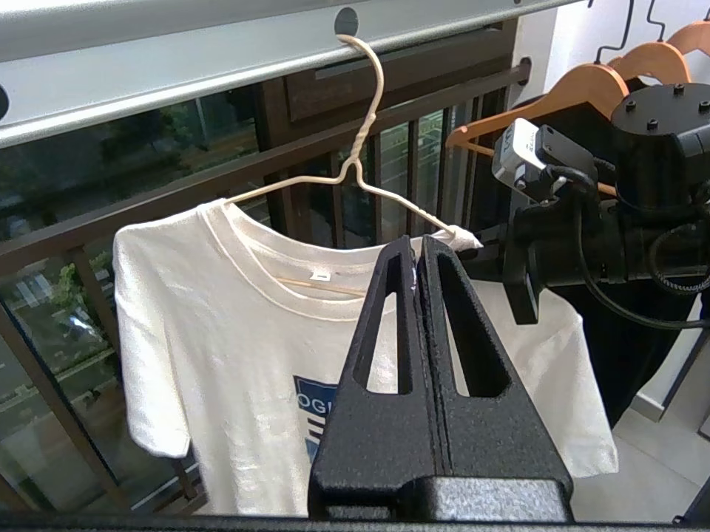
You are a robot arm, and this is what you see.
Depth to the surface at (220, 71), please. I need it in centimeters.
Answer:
Around 32.5 cm.
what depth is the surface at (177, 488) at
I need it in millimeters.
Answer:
1179 mm.
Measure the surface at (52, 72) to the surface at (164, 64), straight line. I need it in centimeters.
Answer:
About 6.2 cm.
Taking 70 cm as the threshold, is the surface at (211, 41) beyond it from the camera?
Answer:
Nope.
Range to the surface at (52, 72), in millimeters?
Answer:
It's about 250 mm away.
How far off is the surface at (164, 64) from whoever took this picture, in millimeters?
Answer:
It's about 292 mm away.
